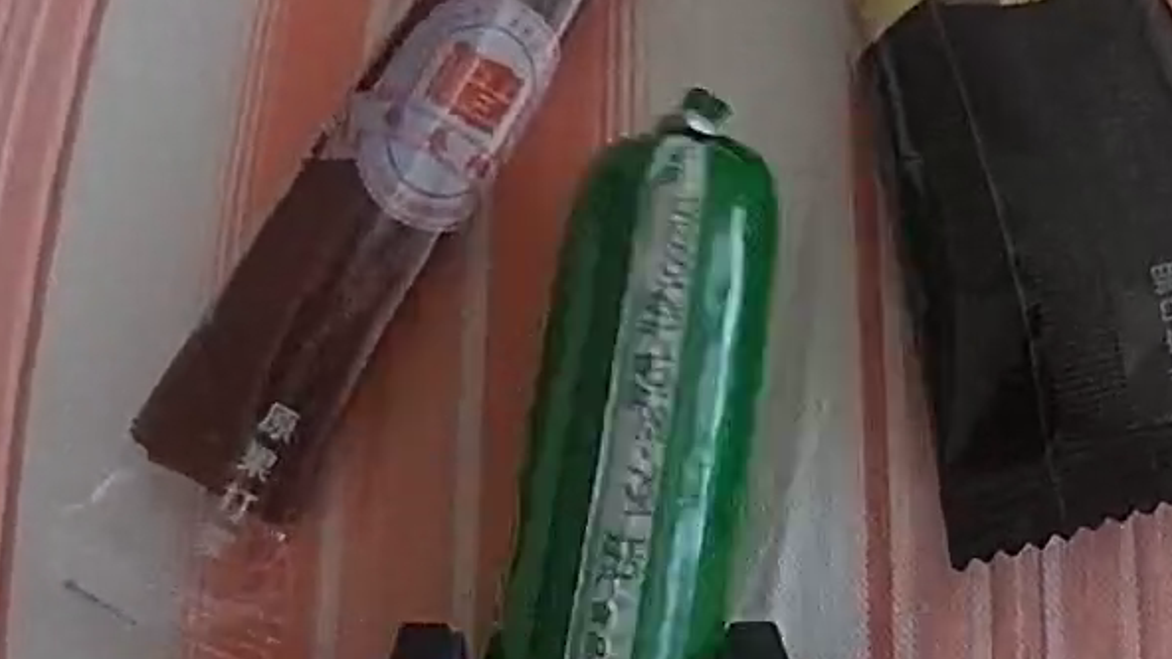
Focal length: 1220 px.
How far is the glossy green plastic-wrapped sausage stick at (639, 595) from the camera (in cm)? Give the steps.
True span ≈ 2.1 cm
Edge pixels: (511, 571), (729, 613)
Span in pixels = √((729 − 511)² + (613 − 571)²) = 222 px
Depth = focal length × true span ÷ span in pixels = 1220 × 2.1 ÷ 222 = 11.5 cm
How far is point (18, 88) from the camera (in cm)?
17.1
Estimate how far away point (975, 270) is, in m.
0.122
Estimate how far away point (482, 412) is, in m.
0.142
